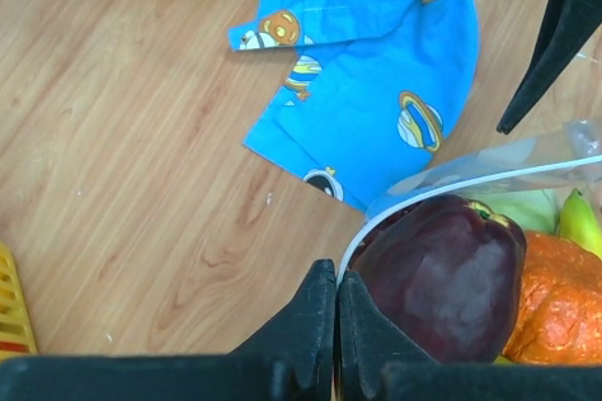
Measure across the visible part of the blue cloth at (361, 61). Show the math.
True span ~ 20.5 cm
Opposite edges: (259, 5), (459, 116)
Span in the image = sqrt((459 - 259)**2 + (116 - 5)**2) = 229 px
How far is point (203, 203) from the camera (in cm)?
40.8
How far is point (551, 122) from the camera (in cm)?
40.5
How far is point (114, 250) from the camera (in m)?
0.402
